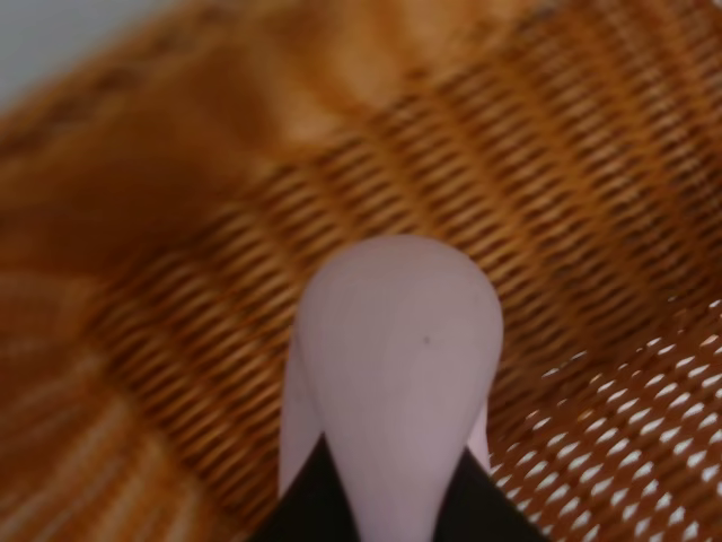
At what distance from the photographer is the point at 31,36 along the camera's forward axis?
0.220m
